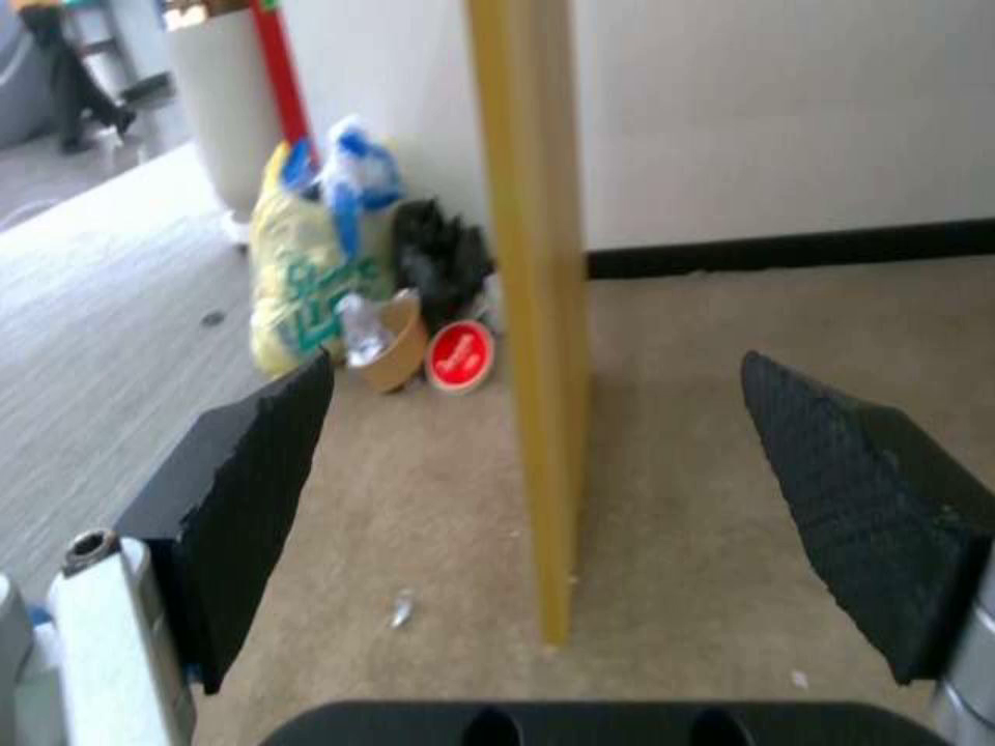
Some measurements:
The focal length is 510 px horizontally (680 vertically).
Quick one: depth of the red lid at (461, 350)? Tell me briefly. The red lid at (461, 350) sits 89.3 cm from the camera.
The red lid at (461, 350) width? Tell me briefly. The red lid at (461, 350) is approximately 12.0 cm in width.
